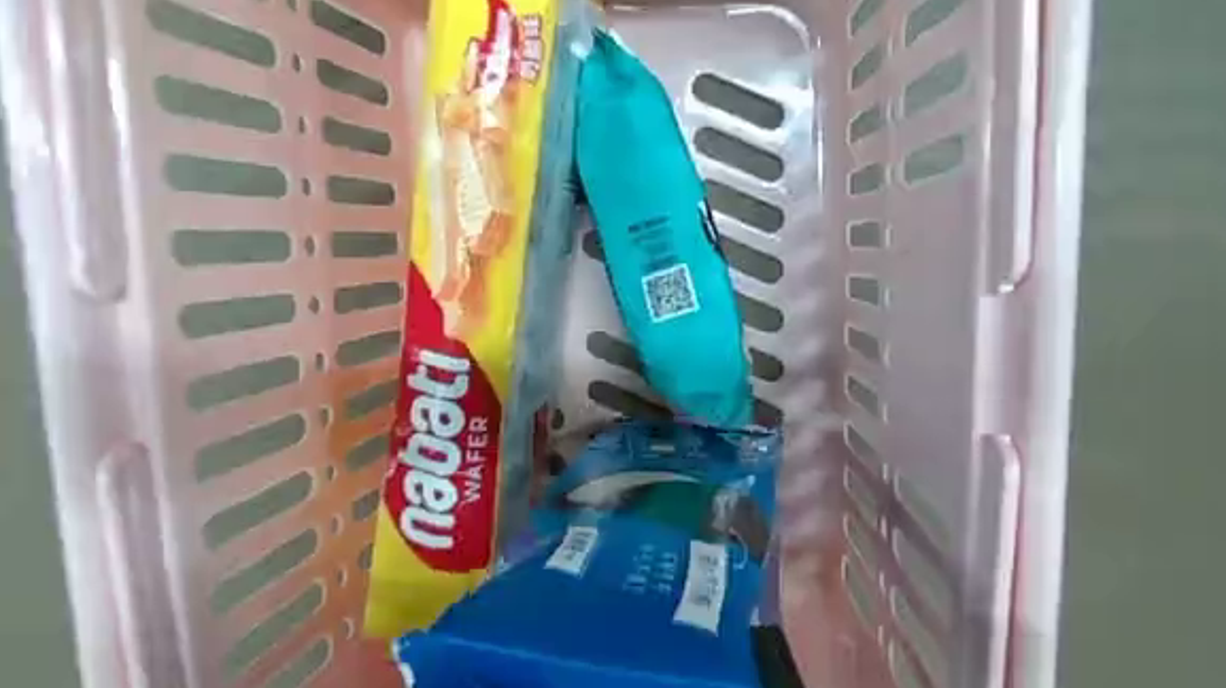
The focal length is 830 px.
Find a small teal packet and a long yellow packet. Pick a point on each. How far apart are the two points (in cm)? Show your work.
Small teal packet: at (655, 262), depth ~ 25.4 cm
Long yellow packet: at (479, 325), depth ~ 21.1 cm
Gap in the image plane ~ 4.9 cm
Depth gap = 25.4 - 21.1 = 4.3 cm
Straight-line distance = sqrt(gap in the image plane**2 + depth gap**2) = sqrt(4.9**2 + 4.3**2) = 6.5 cm
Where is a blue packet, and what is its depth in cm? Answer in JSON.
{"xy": [613, 672], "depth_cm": 12.1}
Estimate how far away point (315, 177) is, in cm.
23.7
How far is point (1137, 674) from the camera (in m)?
0.318
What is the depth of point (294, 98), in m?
0.226
